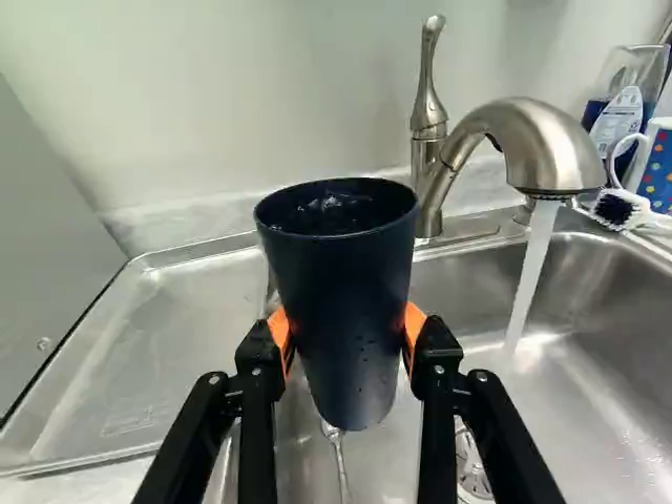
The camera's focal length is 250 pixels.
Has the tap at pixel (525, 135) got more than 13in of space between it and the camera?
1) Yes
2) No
2
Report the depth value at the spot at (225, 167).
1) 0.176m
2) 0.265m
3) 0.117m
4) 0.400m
4
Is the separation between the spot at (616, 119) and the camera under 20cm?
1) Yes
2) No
2
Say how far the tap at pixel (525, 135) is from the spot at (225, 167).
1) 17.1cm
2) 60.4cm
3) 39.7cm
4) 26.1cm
3
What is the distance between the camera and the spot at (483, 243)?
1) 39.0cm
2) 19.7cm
1
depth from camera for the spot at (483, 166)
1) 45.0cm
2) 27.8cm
1
